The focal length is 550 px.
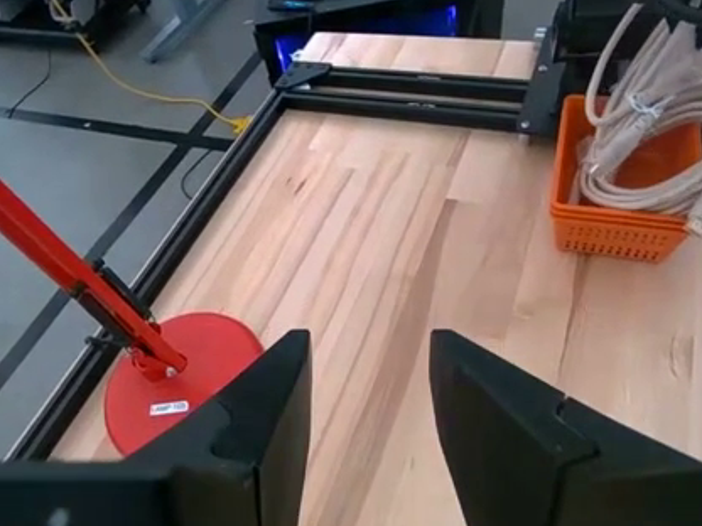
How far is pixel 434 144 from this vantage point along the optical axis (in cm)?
64.2

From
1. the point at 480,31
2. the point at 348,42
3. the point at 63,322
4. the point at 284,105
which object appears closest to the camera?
the point at 284,105

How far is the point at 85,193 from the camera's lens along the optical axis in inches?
83.39

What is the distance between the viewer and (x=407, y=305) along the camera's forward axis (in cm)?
50.9

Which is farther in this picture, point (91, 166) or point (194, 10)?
point (194, 10)

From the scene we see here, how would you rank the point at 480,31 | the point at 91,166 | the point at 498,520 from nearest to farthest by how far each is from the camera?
the point at 498,520 < the point at 480,31 < the point at 91,166

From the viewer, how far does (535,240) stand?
0.533m

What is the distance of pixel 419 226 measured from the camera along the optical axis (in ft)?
1.858

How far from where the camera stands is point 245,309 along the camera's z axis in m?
0.534

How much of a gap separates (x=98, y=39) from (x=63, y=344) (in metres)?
1.960

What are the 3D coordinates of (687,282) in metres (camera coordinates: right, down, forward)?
(0.288, 0.017, 0.480)

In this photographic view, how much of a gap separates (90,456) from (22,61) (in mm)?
3222

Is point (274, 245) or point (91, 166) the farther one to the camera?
point (91, 166)

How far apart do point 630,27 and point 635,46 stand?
0.063 ft

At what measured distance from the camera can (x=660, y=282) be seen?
484 millimetres

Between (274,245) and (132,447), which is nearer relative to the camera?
(132,447)

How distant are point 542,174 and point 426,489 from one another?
350 millimetres

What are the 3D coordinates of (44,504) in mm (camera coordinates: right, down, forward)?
(-20, 16, 34)

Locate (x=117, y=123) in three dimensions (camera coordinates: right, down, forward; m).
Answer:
(-1.053, -0.627, 2.403)

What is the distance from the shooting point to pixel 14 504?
0.034 m

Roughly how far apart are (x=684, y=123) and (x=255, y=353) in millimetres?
432

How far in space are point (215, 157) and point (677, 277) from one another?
1888 mm

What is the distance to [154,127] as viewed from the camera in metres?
2.338
